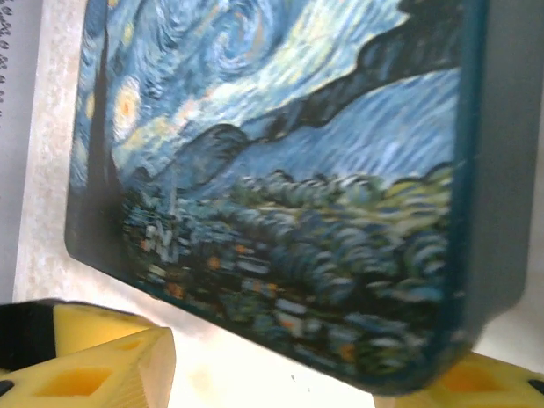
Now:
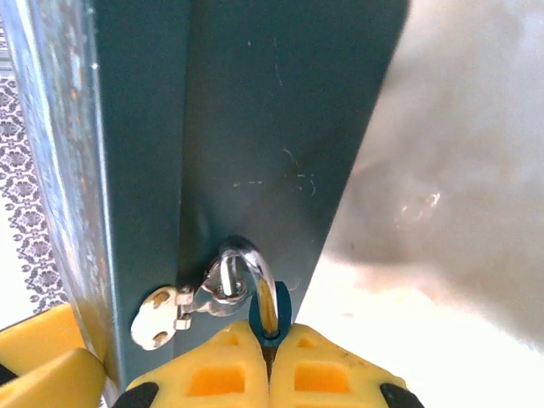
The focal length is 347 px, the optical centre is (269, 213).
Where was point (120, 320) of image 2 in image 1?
moved
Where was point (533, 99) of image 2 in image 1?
out of view
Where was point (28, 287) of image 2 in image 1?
out of view
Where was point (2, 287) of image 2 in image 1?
out of view
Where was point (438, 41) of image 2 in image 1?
out of view
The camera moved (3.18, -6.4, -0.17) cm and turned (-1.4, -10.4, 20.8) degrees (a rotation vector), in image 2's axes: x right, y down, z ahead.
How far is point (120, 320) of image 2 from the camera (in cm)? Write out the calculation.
Match in image 1: it moved, so can't triangulate
Depth ≈ 8.2 cm
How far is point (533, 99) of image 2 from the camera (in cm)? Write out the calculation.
Match in image 1: out of view, so can't triangulate
Depth ≈ 6.9 cm
